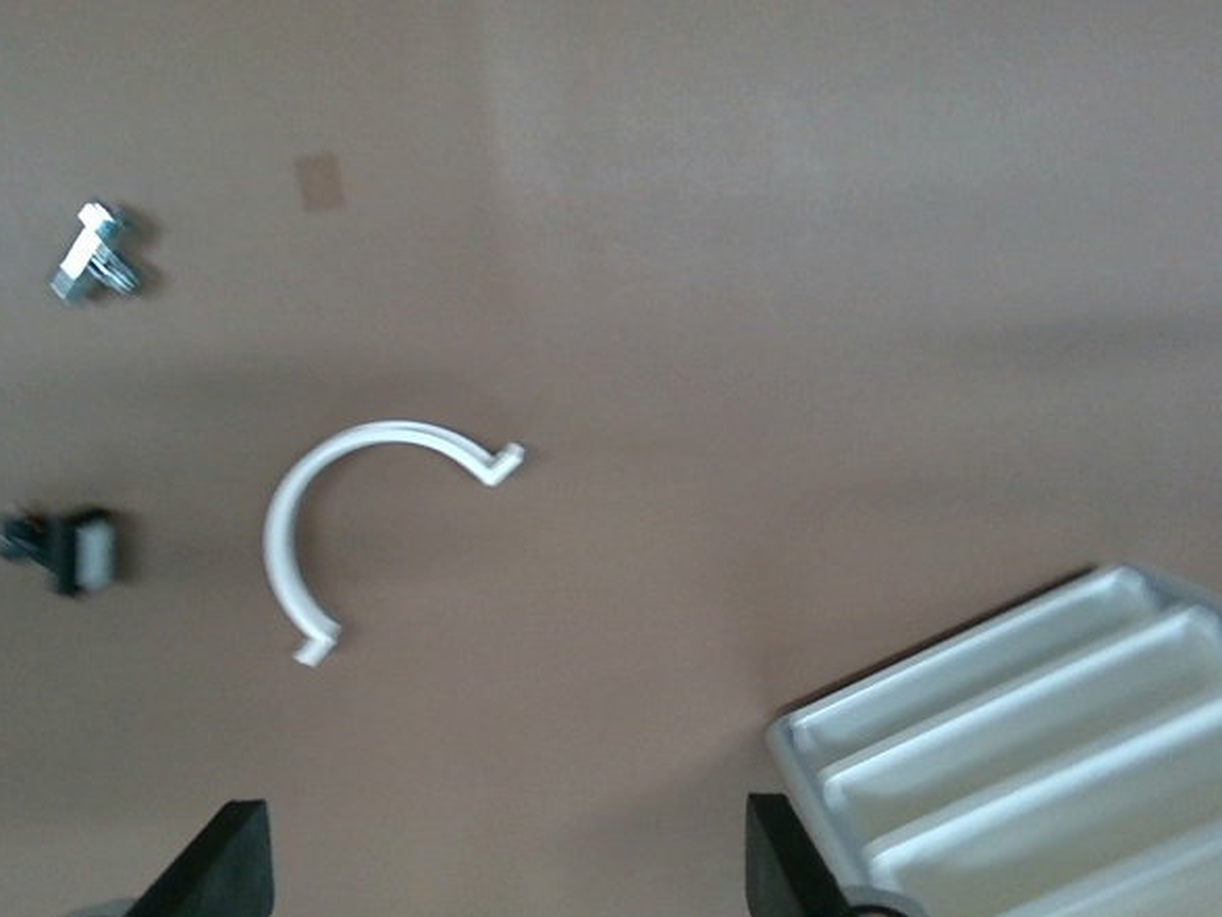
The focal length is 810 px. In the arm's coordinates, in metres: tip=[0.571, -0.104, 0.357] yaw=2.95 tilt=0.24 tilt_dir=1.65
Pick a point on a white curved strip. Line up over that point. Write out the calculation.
White curved strip: pixel (485, 466)
Where the gripper would land: (507, 423)
Gap right in the picture ≈ -0.014 m
Gap up in the picture ≈ -0.021 m
Picture right, in the arm's axes = (cos(yaw), sin(yaw)) = (cos(2.95), sin(2.95)) = (-0.982, 0.190)
Picture up, in the arm's axes = (-sin(yaw), cos(yaw)) = (-0.190, -0.982)
Move = gap right · picture right + gap up · picture up = -0.014 · (-0.982, 0.190) + (-0.021) · (-0.190, -0.982) = (0.018, 0.018) m
New position = tip + move = (0.571, -0.104) + (0.018, 0.018) = (0.589, -0.086) m
Distance to move = √(0.018² + 0.018²) = 0.025 m
Lined up already (within 0.02 m)? 0.025 ≥ 0.02, so no
